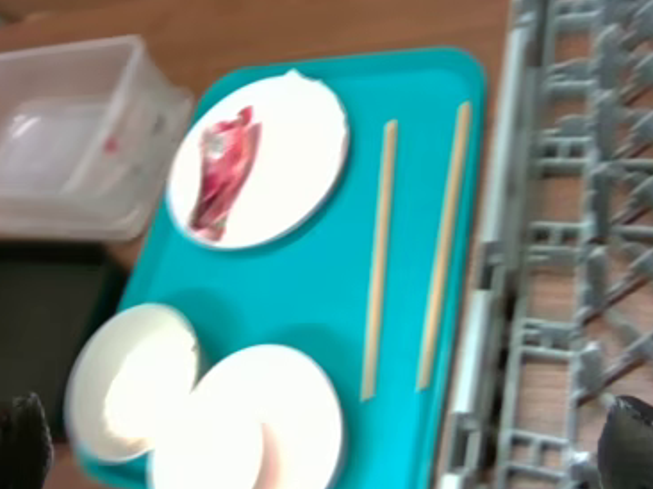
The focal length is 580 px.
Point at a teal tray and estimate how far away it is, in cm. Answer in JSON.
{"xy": [277, 293], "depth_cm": 48.8}
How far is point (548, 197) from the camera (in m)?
0.432
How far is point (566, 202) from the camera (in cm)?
42.3
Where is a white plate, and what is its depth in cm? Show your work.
Position in the image: (297, 107)
Edges: (187, 234), (329, 92)
Size in the image = √((329 − 187)² + (234 − 92)²) = 201 px
Physical size ≈ 18.5 cm
Distance = focal length × physical size / size in the image = 580 × 18.5 / 201 = 53.4 cm
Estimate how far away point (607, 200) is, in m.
0.355
